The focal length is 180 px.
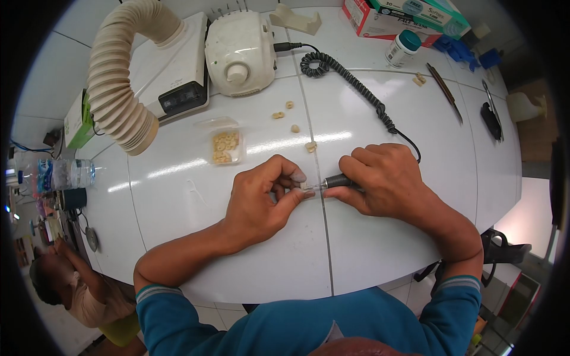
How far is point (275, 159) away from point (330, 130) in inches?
4.29

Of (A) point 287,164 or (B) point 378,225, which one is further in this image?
(B) point 378,225

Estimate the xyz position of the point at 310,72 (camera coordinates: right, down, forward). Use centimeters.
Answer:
(4.1, -18.2, 25.4)

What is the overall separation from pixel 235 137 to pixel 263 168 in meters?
0.100

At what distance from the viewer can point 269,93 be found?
0.885 feet

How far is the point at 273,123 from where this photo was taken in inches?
10.69

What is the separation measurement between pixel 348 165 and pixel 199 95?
23.8 cm

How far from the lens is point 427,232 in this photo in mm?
210

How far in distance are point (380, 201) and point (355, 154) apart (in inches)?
2.92

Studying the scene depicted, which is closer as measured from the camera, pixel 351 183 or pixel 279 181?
pixel 351 183

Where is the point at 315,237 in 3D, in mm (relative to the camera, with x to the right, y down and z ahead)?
(48, 86, 282)

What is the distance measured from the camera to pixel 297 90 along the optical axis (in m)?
0.267

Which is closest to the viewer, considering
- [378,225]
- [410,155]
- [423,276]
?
[410,155]

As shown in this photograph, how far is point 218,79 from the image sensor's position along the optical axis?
22.4 cm

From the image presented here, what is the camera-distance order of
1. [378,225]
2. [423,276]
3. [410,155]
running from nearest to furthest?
[410,155] → [378,225] → [423,276]

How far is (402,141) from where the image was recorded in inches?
10.24

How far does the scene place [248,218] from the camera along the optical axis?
0.212 m

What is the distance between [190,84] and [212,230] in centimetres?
22.2

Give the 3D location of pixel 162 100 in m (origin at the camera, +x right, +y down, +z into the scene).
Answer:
(-0.196, -0.133, 0.219)

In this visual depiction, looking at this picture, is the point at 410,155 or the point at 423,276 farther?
the point at 423,276

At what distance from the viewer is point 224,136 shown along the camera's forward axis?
0.274 m

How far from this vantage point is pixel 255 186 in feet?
0.668

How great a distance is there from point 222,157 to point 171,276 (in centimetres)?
23.0
